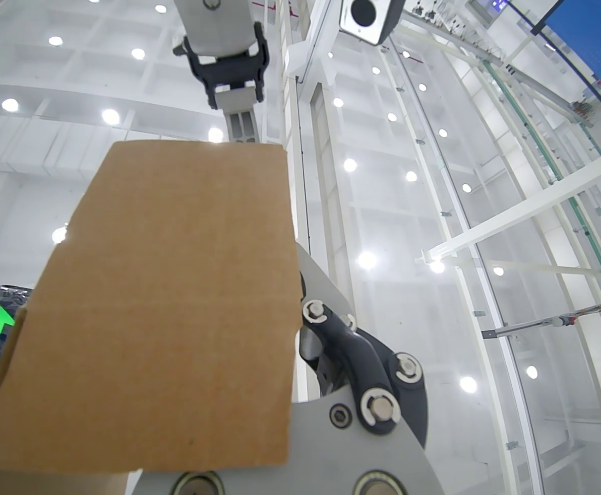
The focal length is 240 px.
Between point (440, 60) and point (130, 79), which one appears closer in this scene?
point (130, 79)

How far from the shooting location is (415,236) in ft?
16.309

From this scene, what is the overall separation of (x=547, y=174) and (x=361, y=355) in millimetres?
6282

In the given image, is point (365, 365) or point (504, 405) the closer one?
point (365, 365)

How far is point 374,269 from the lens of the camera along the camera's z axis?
4749 millimetres

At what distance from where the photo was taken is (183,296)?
6.2cm

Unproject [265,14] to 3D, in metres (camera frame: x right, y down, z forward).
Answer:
(-1.078, -7.287, 7.105)

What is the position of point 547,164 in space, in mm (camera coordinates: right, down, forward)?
(4611, -1554, 4357)

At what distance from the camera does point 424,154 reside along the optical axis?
4912 mm

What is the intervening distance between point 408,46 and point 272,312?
9.115 metres

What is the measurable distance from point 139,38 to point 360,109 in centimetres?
592.8

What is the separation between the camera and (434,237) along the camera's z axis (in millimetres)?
4872

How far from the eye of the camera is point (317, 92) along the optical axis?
22.904ft

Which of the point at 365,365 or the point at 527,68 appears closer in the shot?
the point at 365,365

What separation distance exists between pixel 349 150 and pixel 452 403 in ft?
17.598

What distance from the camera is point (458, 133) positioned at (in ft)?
18.809

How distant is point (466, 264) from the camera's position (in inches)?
160.27
